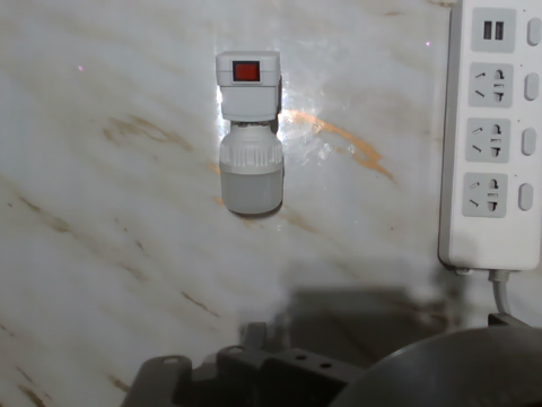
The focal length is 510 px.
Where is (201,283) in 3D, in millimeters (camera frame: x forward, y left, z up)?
(430, 58, -67)

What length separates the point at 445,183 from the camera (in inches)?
16.15

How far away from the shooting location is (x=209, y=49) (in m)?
0.427

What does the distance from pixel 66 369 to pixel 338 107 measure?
315 mm

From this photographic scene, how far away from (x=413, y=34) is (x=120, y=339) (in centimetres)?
35.2

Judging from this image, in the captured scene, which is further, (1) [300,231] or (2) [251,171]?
(1) [300,231]

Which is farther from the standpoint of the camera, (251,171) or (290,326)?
(290,326)

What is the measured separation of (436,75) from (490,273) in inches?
6.71

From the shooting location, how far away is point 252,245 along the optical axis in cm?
42.8

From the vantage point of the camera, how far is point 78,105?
0.430 metres

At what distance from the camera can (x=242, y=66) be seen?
0.350 metres

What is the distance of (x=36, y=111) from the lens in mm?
431

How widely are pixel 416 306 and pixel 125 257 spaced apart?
0.247 meters

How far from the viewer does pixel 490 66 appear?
1.273 ft

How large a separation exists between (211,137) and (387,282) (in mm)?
191

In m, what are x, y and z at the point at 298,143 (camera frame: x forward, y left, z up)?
(0.426, -0.023, 0.051)

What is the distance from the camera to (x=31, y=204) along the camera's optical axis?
1.421 ft

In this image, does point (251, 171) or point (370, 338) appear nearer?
point (251, 171)

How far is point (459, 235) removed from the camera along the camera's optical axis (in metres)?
0.395

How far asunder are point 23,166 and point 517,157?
0.398 m

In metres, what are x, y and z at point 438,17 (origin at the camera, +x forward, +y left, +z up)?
(0.420, -0.138, 0.153)
